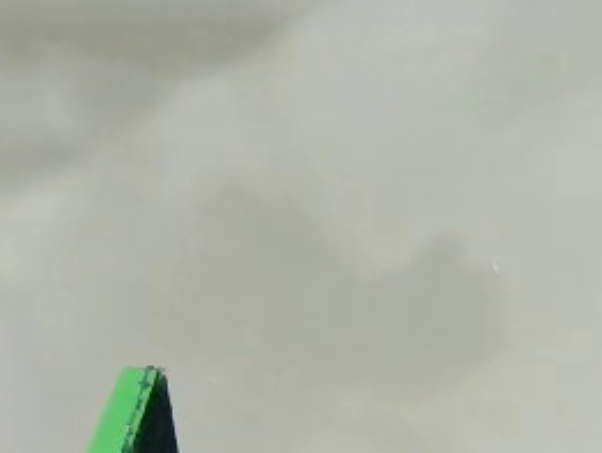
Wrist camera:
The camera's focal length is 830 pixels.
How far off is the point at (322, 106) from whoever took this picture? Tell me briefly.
Along the camera's viewing axis, the point at (322, 106) is 23.6 centimeters out.

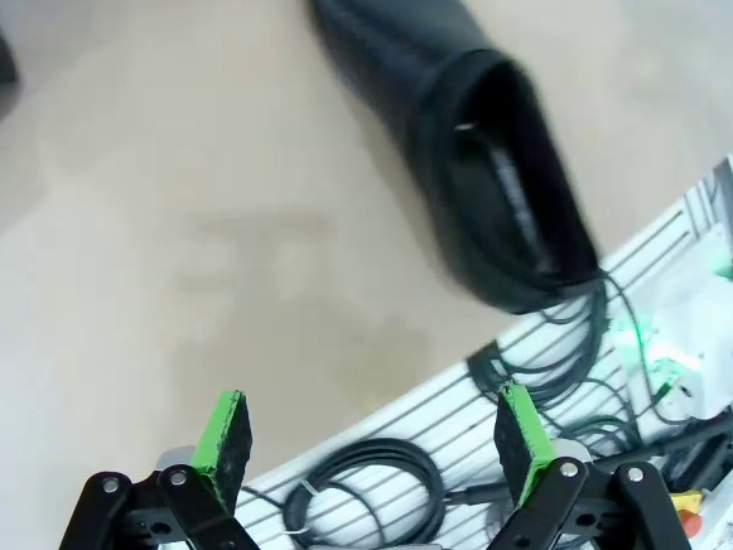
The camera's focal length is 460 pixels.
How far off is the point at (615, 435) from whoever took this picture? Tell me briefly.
Along the camera's viewing axis, the point at (615, 435) is 49.9 centimeters out.

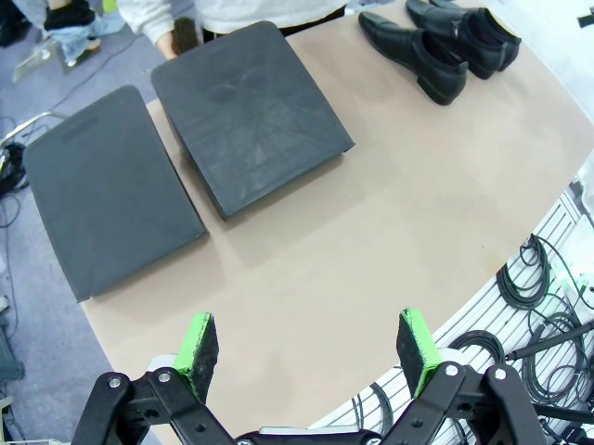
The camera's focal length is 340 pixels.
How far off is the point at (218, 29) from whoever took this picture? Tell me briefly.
Along the camera's viewing axis, the point at (218, 29) is 61.2 centimeters out.

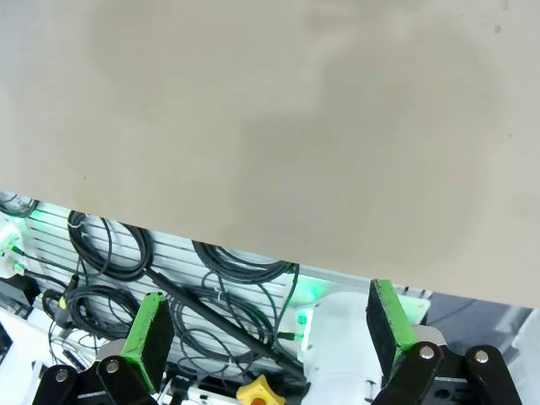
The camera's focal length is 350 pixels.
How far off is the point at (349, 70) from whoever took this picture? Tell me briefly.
Along the camera's viewing axis, the point at (349, 70) is 25.1 centimeters out.

